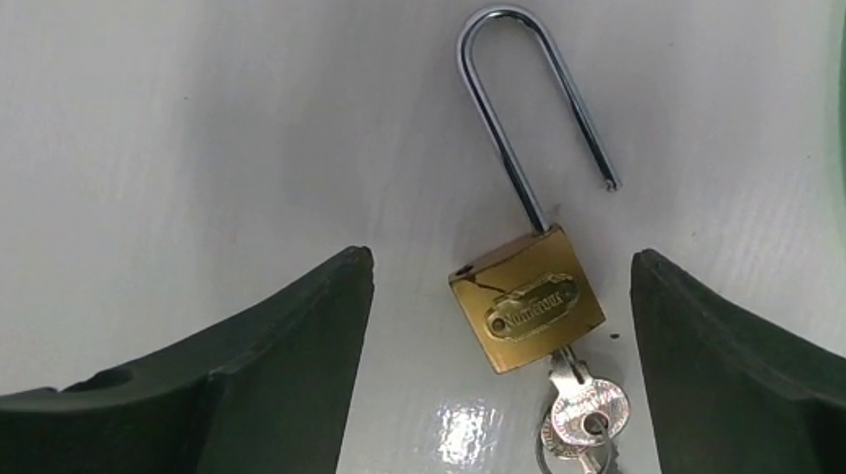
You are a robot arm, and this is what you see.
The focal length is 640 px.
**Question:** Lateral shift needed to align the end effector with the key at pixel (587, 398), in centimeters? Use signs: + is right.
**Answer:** 2.2

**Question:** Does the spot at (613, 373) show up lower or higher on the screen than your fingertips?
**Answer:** lower

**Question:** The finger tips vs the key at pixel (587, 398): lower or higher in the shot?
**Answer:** higher

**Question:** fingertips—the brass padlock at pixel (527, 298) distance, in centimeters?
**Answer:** 1.1

